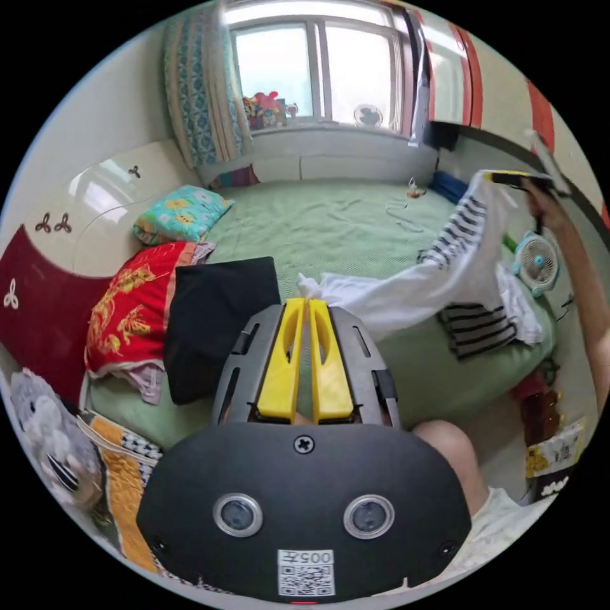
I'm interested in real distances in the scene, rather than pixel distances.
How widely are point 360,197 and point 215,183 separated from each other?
4.245 feet

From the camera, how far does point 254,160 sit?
118.9 centimetres

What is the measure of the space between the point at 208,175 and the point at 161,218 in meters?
1.001

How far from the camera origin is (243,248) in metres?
0.726

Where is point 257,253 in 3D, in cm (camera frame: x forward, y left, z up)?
(68.8, 20.6, 22.1)

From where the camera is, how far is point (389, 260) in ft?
2.021

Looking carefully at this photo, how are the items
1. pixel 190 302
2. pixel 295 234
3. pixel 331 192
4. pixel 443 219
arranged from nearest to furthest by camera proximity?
pixel 190 302
pixel 295 234
pixel 443 219
pixel 331 192

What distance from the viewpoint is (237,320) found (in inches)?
15.78

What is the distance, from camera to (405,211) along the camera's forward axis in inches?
36.98

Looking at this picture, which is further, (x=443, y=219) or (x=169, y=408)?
(x=443, y=219)

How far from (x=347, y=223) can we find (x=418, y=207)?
0.661 meters

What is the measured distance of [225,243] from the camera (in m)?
0.766

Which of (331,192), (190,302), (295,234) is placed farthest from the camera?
(331,192)

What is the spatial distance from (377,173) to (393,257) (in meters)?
1.332

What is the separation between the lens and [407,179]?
4.410 ft

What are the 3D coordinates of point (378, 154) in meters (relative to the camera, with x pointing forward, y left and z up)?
(1.191, -0.644, 1.406)

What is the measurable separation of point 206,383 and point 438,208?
5.444ft

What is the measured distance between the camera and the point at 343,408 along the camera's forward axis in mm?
63

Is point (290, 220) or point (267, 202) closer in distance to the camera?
point (290, 220)

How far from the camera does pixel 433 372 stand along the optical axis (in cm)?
37.9

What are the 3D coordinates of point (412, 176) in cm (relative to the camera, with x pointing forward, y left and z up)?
(131.9, -104.4, 131.5)

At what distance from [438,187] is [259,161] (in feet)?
5.554

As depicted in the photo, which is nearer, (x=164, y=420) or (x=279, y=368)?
(x=279, y=368)
